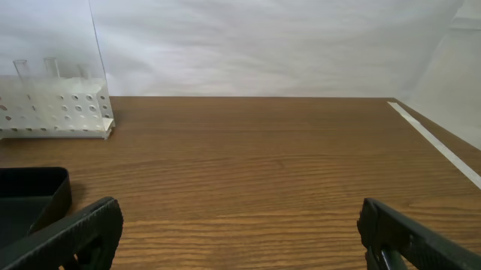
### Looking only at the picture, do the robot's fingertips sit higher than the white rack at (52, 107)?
no

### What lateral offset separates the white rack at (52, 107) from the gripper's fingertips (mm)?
324 mm to the left

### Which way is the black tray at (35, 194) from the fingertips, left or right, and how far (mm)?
270 mm to the left

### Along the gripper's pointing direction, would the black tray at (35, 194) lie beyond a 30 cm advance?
no

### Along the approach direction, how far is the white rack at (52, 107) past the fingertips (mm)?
270 mm

